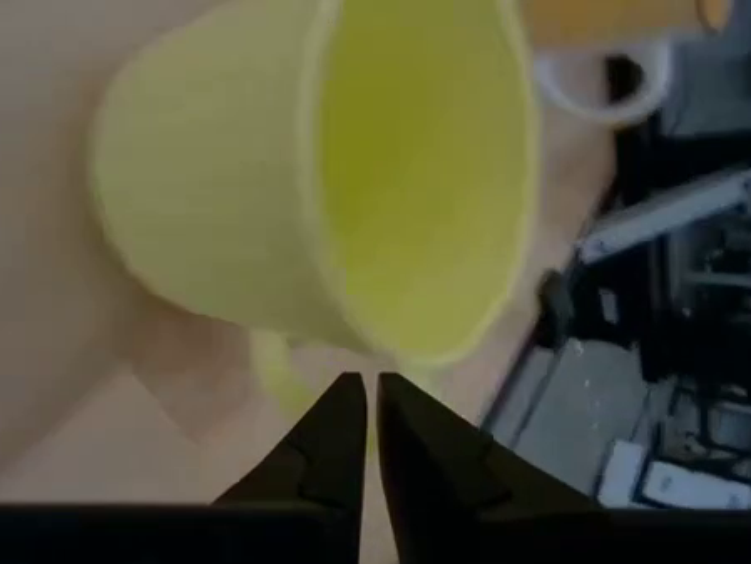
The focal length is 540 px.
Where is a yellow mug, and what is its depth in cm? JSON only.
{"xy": [380, 194], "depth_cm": 16.8}
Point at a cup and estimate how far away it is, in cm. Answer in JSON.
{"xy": [633, 27], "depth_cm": 22.3}
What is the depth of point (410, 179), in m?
0.164
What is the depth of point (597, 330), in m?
0.601
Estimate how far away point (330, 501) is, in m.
0.058
